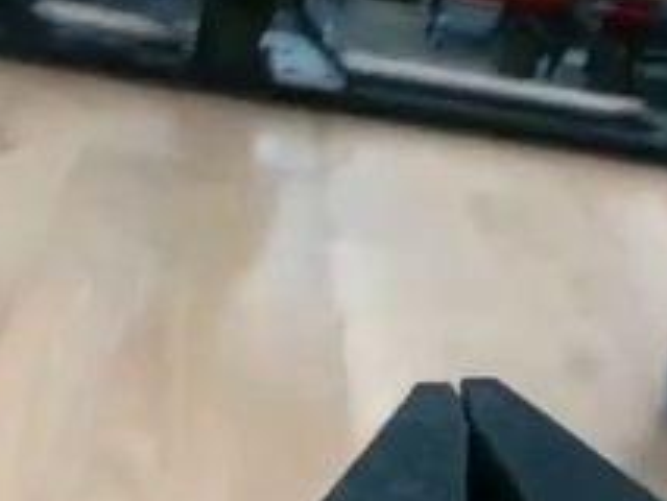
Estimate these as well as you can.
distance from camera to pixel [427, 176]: 63.9 centimetres
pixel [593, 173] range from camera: 70.7 centimetres
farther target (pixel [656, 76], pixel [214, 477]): pixel [656, 76]
